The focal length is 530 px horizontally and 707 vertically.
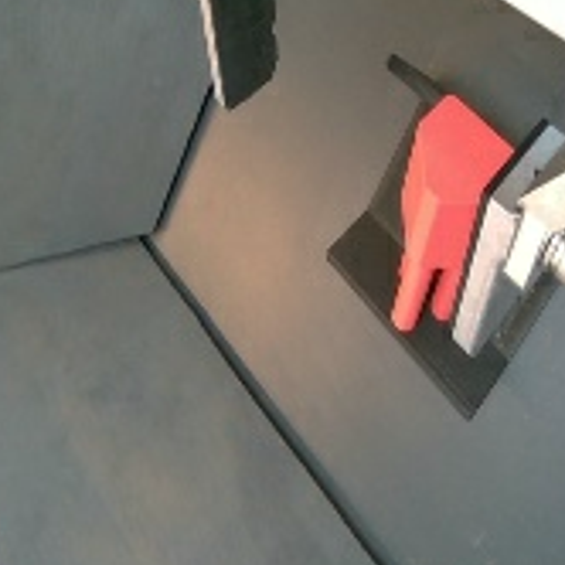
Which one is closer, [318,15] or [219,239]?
[318,15]

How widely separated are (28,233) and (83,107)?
10.3cm

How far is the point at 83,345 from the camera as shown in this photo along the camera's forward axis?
0.452 meters

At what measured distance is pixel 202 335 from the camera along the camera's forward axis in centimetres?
44.9

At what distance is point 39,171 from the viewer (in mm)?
452

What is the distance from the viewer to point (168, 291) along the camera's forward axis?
46.7 centimetres

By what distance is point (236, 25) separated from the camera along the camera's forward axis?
151mm

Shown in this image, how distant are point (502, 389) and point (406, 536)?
108 mm

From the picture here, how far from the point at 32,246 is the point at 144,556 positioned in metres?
0.227

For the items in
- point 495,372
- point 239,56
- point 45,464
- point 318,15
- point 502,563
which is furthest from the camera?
point 45,464

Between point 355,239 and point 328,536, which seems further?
point 328,536

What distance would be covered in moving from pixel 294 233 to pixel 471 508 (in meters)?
0.193

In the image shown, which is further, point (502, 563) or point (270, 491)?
point (270, 491)

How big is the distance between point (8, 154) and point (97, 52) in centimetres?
10.1

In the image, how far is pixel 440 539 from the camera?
1.170 feet

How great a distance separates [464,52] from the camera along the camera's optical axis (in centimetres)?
32.5

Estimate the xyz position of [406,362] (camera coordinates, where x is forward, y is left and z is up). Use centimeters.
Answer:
(36.2, -8.6, -4.1)

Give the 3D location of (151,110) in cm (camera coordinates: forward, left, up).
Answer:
(43.6, 10.4, 10.4)

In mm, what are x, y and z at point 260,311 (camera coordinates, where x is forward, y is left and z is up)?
(427, 17, -17)

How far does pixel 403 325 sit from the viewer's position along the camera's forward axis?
31.9 centimetres

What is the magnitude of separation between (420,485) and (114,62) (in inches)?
12.96

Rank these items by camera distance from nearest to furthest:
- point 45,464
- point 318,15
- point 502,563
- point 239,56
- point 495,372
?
point 239,56
point 495,372
point 502,563
point 318,15
point 45,464

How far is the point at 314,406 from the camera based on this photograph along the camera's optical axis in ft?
1.330
